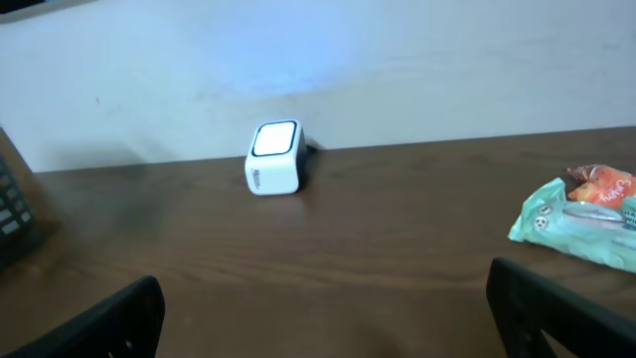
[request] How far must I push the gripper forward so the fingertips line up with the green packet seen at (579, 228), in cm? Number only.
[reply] 18.6
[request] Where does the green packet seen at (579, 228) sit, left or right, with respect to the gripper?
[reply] right
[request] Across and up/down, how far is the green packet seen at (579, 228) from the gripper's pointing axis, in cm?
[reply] 25.0 to the right, 9.8 down
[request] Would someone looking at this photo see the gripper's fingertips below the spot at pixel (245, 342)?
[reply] no
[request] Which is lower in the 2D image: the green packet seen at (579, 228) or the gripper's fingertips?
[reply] the gripper's fingertips
